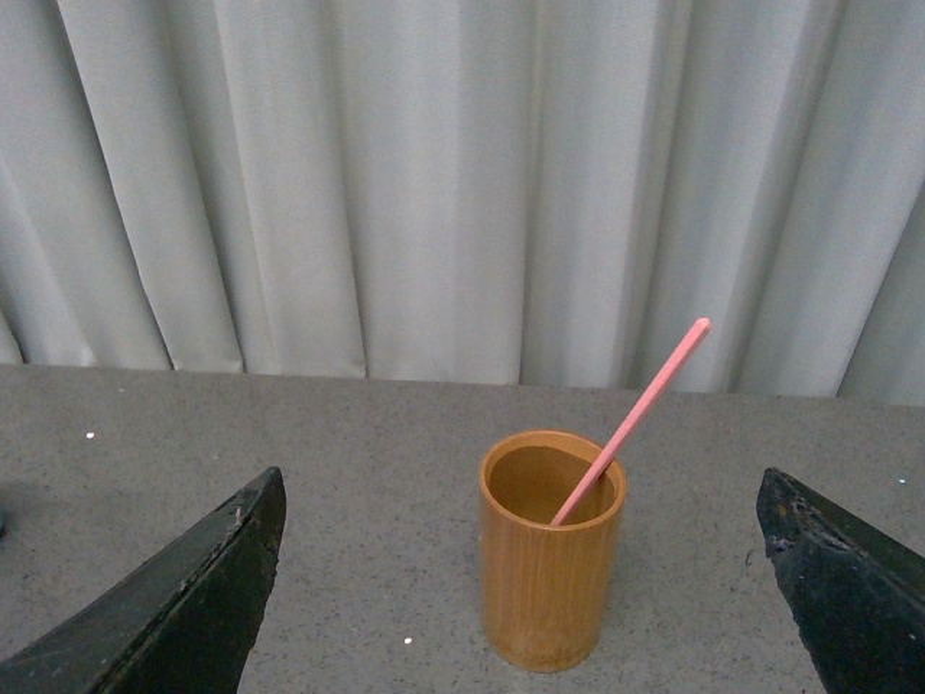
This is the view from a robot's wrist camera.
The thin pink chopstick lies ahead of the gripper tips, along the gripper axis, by 7.3 inches.
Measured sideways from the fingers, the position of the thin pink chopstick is 4.4 inches to the right.
